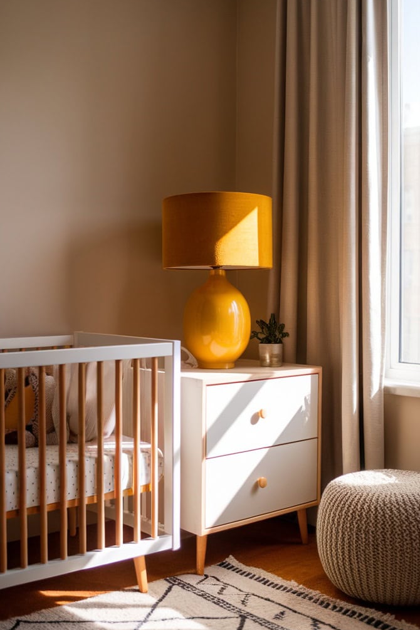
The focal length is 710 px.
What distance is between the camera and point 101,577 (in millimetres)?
2334

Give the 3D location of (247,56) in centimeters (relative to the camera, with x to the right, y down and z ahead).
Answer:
(17, -117, 324)

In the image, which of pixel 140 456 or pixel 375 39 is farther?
pixel 375 39

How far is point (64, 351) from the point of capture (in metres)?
1.91

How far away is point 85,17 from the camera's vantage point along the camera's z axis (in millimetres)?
2729

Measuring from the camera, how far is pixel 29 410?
7.47 ft

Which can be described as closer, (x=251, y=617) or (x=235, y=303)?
(x=251, y=617)

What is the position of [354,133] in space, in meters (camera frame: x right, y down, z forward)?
(0.53, -0.67, 2.61)

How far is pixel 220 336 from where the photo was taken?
8.55 feet

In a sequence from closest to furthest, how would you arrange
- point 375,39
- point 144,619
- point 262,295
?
1. point 144,619
2. point 375,39
3. point 262,295

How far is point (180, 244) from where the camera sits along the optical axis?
2.57 m

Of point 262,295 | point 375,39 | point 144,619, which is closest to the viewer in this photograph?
point 144,619

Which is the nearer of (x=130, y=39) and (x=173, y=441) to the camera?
(x=173, y=441)

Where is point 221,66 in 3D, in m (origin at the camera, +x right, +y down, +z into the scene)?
(0.05, -1.12, 3.23)

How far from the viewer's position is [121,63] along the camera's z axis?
2853 millimetres

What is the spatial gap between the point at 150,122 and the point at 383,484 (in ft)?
5.64

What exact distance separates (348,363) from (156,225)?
39.2 inches

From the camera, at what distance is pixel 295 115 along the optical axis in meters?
2.88

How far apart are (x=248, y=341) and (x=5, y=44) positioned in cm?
140

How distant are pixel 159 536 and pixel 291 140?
1619mm

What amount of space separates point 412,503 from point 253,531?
37.3 inches

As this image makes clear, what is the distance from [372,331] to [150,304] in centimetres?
93

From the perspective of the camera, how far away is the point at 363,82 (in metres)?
2.61
